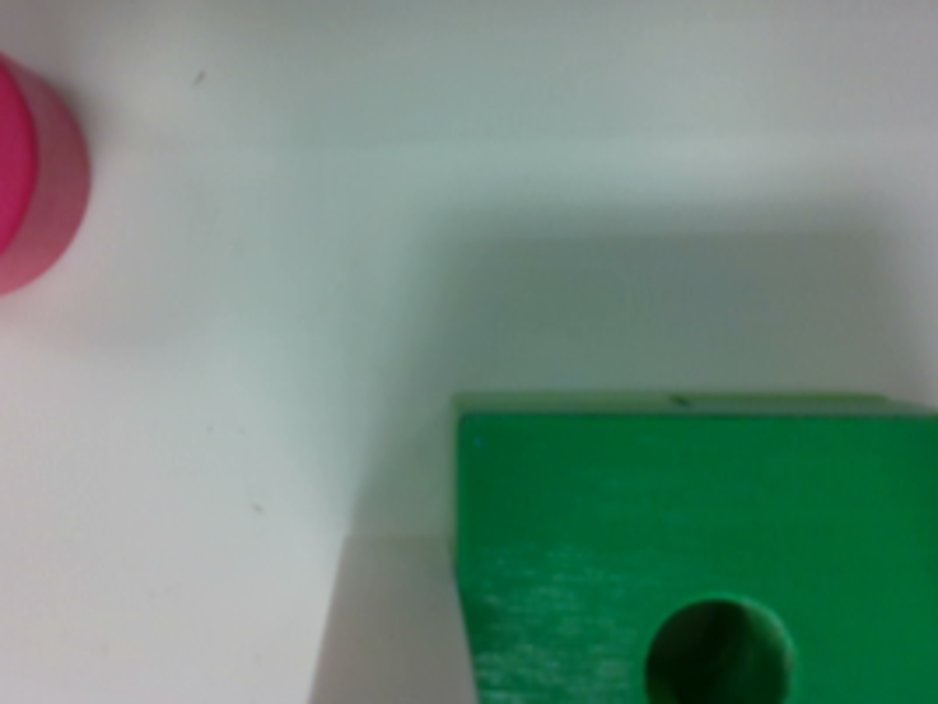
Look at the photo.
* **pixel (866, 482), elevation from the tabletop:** 3 centimeters
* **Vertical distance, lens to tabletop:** 15 centimeters
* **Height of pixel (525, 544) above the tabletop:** 3 centimeters
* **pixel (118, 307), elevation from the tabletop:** 0 centimeters
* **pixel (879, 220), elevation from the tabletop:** 0 centimeters
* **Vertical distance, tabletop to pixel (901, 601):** 3 centimeters
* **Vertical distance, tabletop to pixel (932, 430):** 3 centimeters
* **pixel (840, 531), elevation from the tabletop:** 3 centimeters
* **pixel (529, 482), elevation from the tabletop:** 3 centimeters
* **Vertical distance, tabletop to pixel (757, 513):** 3 centimeters
